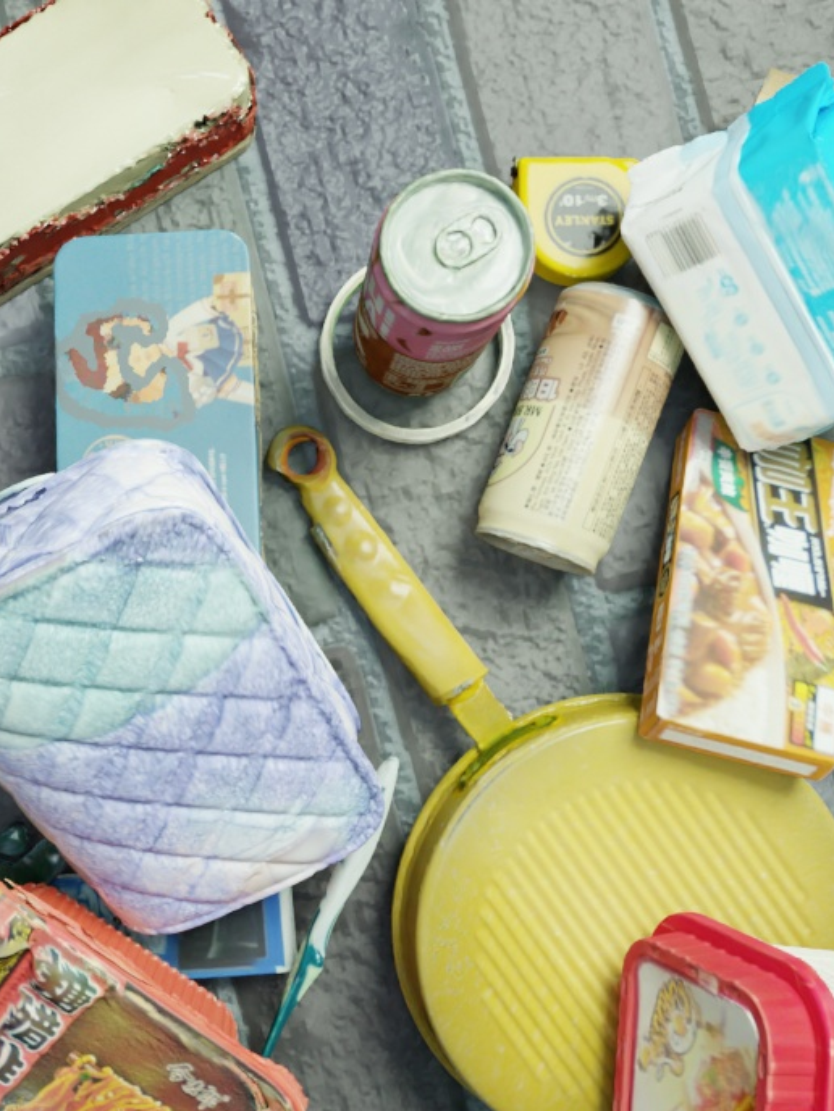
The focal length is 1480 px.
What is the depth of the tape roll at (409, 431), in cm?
66.6
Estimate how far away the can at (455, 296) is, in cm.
58.5
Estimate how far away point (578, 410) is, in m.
0.61
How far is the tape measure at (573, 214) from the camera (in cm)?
65.8
